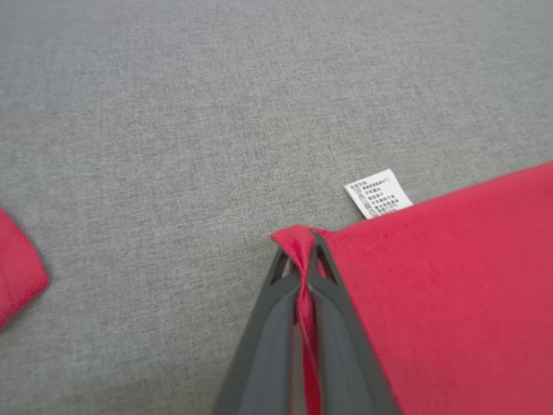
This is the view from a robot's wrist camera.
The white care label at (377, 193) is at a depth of 13.2 centimeters.
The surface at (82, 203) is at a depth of 12.8 centimeters.
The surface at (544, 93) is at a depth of 16.6 centimeters.
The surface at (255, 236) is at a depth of 12.3 centimeters.
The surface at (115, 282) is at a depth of 11.5 centimeters.
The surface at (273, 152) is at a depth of 14.0 centimeters.
